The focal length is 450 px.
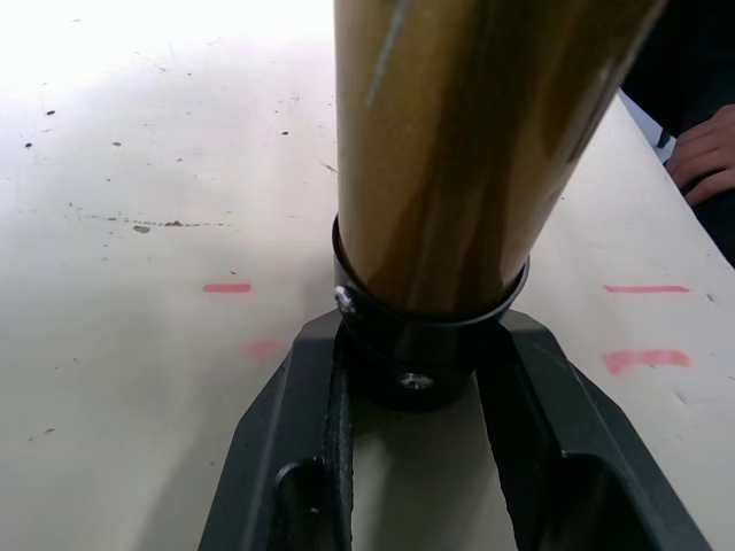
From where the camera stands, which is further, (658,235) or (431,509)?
(658,235)

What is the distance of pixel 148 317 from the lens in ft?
0.33

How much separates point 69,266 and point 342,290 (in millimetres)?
76

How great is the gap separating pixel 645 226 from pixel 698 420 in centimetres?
5.7

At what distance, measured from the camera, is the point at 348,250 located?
2.62 inches

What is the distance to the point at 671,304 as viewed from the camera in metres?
0.11

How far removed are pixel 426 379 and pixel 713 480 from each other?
64mm

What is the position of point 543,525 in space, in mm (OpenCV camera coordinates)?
(25, 36, 64)

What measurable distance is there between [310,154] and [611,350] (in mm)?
97

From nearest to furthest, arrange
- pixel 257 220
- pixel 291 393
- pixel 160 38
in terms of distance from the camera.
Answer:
1. pixel 291 393
2. pixel 257 220
3. pixel 160 38

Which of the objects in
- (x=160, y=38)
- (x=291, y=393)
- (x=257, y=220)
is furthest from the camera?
(x=160, y=38)

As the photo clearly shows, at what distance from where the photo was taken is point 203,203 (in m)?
0.12

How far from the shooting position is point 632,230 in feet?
0.42

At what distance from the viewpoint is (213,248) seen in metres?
0.11

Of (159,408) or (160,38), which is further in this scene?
(160,38)

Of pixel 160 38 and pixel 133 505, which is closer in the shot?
pixel 133 505

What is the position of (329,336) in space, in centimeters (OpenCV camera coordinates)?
(-0.6, 1.0, 7.6)

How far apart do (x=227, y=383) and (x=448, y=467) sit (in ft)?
0.15

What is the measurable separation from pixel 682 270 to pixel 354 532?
0.350ft

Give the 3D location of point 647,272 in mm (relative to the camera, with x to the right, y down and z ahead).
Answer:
(74, 0, 119)

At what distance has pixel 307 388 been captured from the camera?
0.213ft

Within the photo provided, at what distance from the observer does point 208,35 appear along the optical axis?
175mm

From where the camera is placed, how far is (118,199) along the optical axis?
0.399 feet
